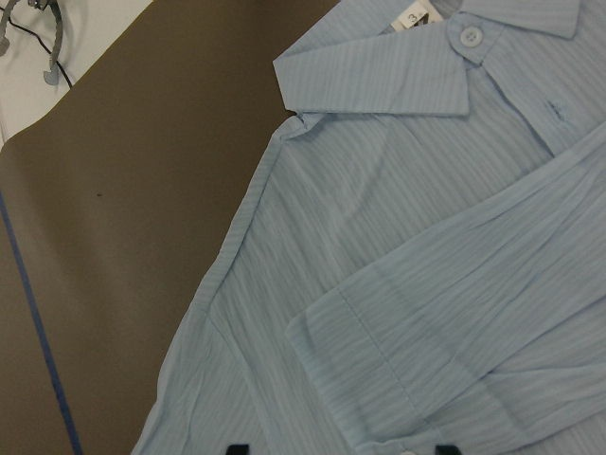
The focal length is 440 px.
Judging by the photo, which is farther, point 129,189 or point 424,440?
point 129,189

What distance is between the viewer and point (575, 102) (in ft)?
0.767

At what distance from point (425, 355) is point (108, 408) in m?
0.262

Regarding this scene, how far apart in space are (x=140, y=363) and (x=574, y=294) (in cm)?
30.4

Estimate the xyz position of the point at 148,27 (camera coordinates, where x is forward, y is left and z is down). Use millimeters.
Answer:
(382, 136, -174)

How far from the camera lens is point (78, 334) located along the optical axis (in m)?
0.380

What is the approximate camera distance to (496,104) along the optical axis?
252mm

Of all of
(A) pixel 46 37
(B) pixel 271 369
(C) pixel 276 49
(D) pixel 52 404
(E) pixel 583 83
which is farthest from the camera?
(A) pixel 46 37

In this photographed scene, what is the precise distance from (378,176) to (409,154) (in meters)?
0.023

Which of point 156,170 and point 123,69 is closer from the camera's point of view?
point 156,170

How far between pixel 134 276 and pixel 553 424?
30.5cm

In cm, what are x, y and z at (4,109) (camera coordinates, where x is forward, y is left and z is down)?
(63.9, 44.0, -17.1)

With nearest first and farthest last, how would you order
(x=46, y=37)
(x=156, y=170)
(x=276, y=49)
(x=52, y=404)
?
(x=276, y=49) → (x=156, y=170) → (x=52, y=404) → (x=46, y=37)

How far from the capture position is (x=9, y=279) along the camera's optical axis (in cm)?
43.0

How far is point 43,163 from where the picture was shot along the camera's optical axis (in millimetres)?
425

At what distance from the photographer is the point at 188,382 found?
0.324 metres

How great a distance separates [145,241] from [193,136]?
0.309ft

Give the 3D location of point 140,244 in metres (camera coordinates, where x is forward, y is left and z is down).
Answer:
(0.360, 0.134, 0.015)

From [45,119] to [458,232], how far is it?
402mm

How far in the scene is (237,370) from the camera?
12.10 inches

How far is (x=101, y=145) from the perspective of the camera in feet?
1.288

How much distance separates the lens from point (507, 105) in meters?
0.249

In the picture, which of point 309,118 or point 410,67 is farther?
point 309,118
